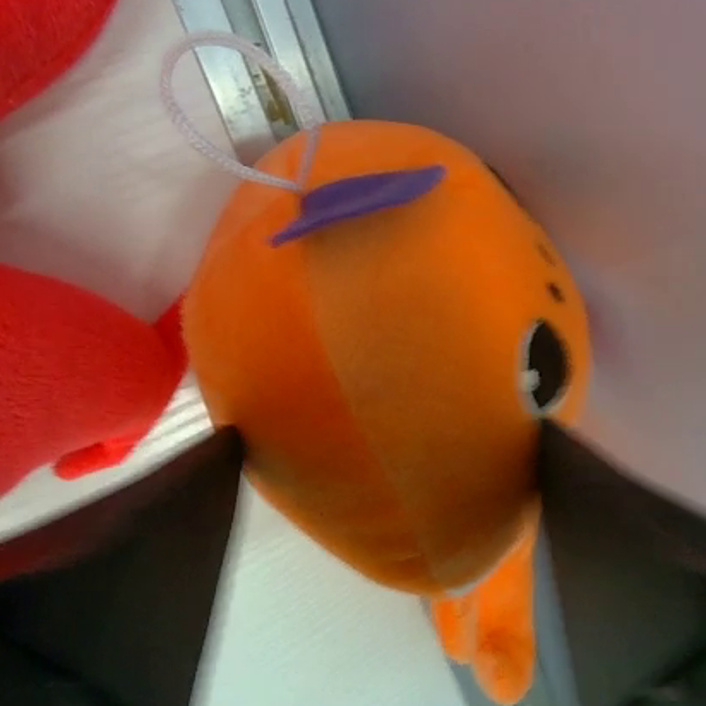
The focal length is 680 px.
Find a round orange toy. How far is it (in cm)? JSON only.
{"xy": [386, 335], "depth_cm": 12.0}
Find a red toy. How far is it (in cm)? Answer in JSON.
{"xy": [2, 370], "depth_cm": 14.3}
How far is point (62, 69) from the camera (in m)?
0.157
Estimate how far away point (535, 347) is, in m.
0.135
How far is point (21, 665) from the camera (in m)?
0.063
